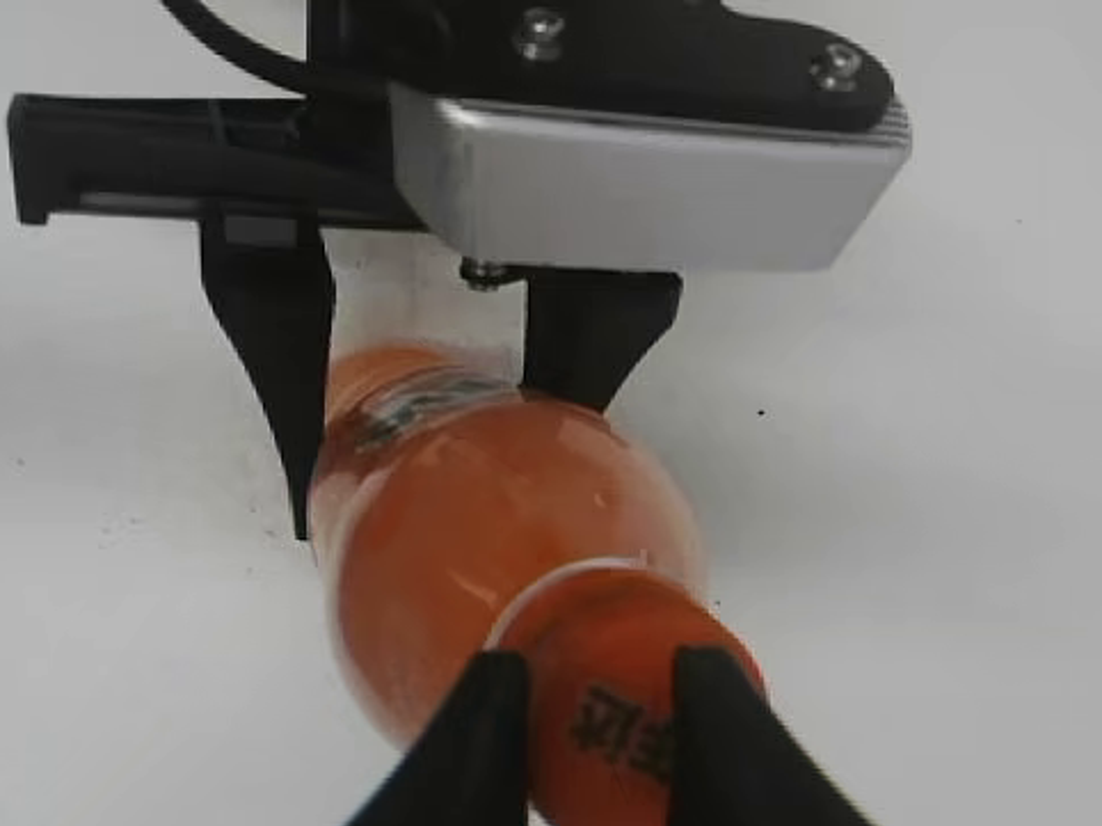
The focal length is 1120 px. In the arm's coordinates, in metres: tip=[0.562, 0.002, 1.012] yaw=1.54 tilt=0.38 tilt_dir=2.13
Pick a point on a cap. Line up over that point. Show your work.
Cap: at (611, 756)
Where the gripper would land: (604, 742)
Error right in the picture: about -0.002 m
Error up in the picture: about 0.003 m
Picture right, in the arm's axes = (cos(yaw), sin(yaw)) = (cos(1.54), sin(1.54)) = (0.031, 1.000)
Picture up, in the arm's axes = (-sin(yaw), cos(yaw)) = (-1.000, 0.031)
Move = error right * picture right + error up * picture up = -0.002 * (0.031, 1.000) + 0.003 * (-1.000, 0.031) = (-0.003, -0.002) m
Target = tip + move = (0.562, 0.002) + (-0.003, -0.002) = (0.559, 0.000) m
Length of the move = sqrt((-0.003)^2 + (-0.002)^2) = 0.004 m
Lined up before the move (within 0.02 m)? 0.004 < 0.02, so yes
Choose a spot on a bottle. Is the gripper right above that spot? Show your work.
Bottle: at (474, 550)
Where the gripper would land: (604, 742)
Error right in the picture: about -0.007 m
Error up in the picture: about 0.015 m
Picture right, in the arm's axes = (cos(yaw), sin(yaw)) = (cos(1.54), sin(1.54)) = (0.031, 1.000)
Picture up, in the arm's axes = (-sin(yaw), cos(yaw)) = (-1.000, 0.031)
Move = error right * picture right + error up * picture up = -0.007 * (0.031, 1.000) + 0.015 * (-1.000, 0.031) = (-0.015, -0.007) m
Target = tip + move = (0.562, 0.002) + (-0.015, -0.007) = (0.547, -0.005) m
Length of the move = sqrt((-0.015)^2 + (-0.007)^2) = 0.017 m
Lined up (within 0.02 m)? 0.017 < 0.02, so yes
